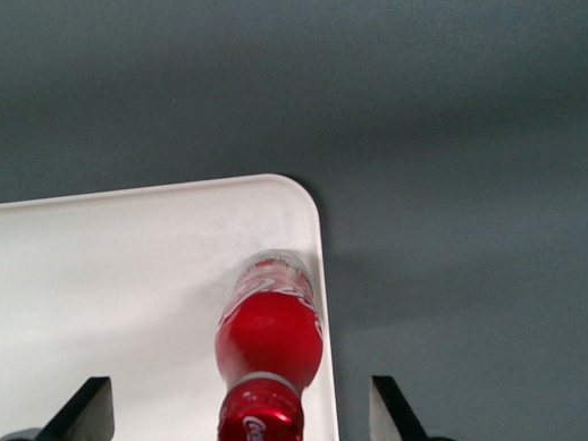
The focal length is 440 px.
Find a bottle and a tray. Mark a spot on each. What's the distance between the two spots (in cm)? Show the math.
Bottle: at (270, 331), depth: about 19.1 cm
Tray: at (30, 297), depth: about 31.4 cm
Offset across the image: about 17.2 cm
Depth offset = 31.4 - 19.1 = 12.3 cm
Total distance = sqrt(offset across the image^2 + depth offset^2) = sqrt(17.2^2 + 12.3^2) = 21.1 cm
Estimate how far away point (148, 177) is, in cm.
30.2
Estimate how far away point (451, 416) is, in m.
0.32
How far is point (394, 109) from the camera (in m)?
0.29
